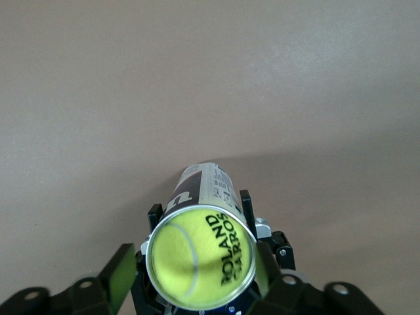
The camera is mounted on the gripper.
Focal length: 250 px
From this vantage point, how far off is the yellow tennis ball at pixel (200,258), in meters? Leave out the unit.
0.163
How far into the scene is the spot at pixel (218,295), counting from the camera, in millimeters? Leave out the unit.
162
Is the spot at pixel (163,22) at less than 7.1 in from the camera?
No.
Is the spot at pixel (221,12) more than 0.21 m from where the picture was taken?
Yes.
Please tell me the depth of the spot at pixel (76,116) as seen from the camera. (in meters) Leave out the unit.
0.363
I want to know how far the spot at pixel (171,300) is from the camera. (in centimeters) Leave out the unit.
16.2
